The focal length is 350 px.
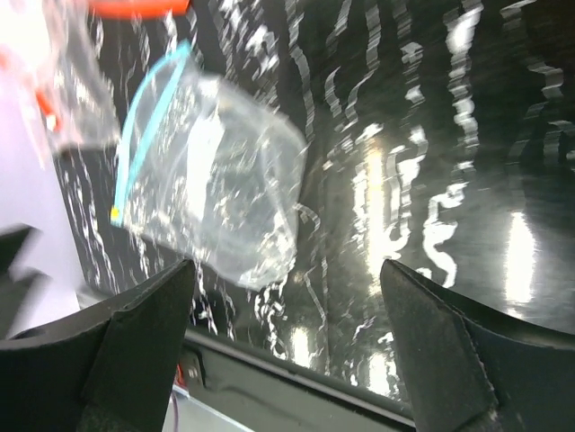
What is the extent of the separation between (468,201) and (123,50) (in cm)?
46.7

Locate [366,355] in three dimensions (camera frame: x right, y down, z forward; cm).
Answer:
(8.3, 15.0, 38.9)

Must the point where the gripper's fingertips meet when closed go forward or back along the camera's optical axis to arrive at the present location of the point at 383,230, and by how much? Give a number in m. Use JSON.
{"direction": "forward", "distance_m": 0.187}

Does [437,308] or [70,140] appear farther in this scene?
[70,140]

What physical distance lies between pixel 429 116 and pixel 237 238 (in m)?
0.266

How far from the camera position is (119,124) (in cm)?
51.8

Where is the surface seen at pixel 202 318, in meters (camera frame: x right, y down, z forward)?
(-0.137, 0.152, 0.542)

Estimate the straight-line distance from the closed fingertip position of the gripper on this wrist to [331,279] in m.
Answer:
0.246

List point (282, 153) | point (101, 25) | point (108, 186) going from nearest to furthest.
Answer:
1. point (282, 153)
2. point (101, 25)
3. point (108, 186)

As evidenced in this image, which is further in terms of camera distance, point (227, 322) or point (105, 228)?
point (105, 228)

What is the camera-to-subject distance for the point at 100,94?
1.507 ft

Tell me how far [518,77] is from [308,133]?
7.05 inches

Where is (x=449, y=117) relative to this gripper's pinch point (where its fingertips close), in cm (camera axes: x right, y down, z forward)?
(12.8, -10.1, 12.9)

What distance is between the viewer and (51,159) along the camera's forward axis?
67.2 centimetres

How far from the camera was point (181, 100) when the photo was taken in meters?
0.436

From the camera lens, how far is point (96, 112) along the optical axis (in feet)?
1.471

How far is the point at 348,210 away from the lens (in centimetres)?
35.1

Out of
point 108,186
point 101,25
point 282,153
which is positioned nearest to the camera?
point 282,153

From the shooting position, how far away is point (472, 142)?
27.4 centimetres

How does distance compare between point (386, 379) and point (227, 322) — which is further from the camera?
point (227, 322)

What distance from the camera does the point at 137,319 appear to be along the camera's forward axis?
93mm

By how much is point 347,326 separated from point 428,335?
1.007 feet

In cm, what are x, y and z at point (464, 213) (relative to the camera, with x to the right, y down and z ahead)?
(14.5, -0.5, 29.1)

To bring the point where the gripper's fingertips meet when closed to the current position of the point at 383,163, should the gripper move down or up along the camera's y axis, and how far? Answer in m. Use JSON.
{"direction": "up", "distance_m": 0.070}

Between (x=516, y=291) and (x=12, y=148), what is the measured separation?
2.709 feet

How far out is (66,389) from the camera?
0.064 meters

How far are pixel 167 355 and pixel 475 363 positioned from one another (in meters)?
0.091
